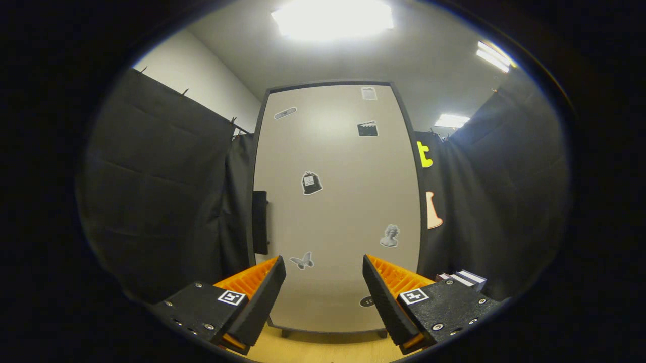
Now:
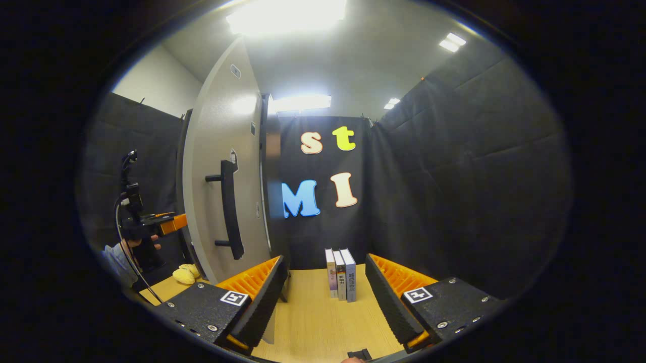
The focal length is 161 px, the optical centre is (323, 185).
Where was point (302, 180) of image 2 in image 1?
hidden
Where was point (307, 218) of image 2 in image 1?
hidden
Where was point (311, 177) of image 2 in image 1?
hidden
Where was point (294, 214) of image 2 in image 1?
hidden
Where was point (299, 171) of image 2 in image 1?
hidden
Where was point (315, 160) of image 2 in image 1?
hidden
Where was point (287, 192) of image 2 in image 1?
hidden
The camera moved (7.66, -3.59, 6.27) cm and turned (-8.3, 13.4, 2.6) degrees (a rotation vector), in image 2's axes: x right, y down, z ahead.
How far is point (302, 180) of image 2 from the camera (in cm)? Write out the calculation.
Match in image 1: hidden, so can't triangulate
Estimated depth ≈ 108.0 cm
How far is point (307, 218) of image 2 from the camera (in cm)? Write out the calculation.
Match in image 1: hidden, so can't triangulate
Estimated depth ≈ 101.2 cm
